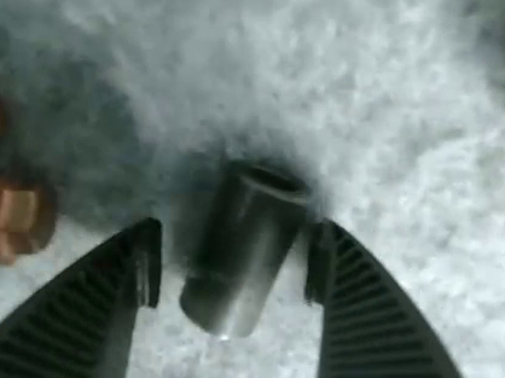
Q: Please, the length of the dark sleeve at (244,209)?
Options: 6 cm | 4 cm
A: 4 cm
Q: If I'm looking through this camera, how far away is the dark sleeve at (244,209)?
Options: 4 cm | 3 cm | 11 cm | 7 cm
A: 11 cm
